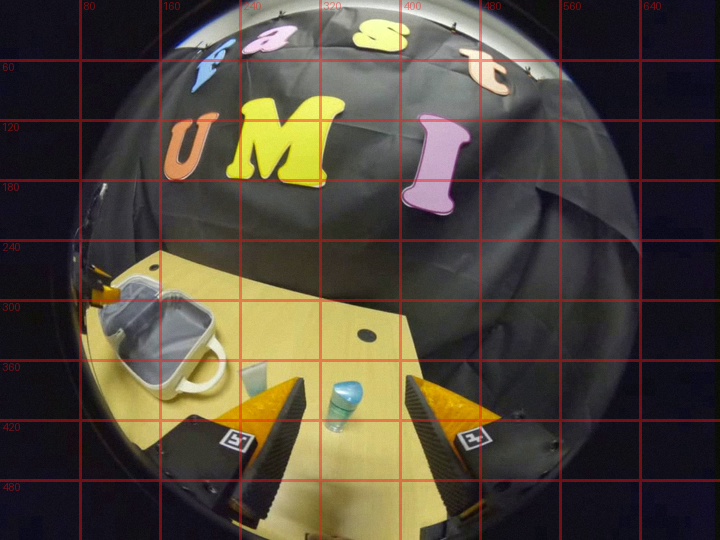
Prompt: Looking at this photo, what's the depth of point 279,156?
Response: Close to 22.3in.

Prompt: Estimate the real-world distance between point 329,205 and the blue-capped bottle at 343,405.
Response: Around 20.9in, point to point.

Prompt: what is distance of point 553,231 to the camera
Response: 23.4in or so.

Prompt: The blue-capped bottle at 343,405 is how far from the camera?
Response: The depth is 10.7in.

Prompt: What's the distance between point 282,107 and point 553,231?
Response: roughly 38.6in

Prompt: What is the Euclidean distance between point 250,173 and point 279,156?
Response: I'd say 4.2in.

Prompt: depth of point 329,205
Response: It's 24.1in away.

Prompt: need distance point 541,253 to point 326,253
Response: Just about 28.6in.

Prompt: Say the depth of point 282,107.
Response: Close to 20.1in.

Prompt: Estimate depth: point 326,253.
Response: Estimated at 26.4in.

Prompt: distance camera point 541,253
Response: It's roughly 25.0in from the lens.

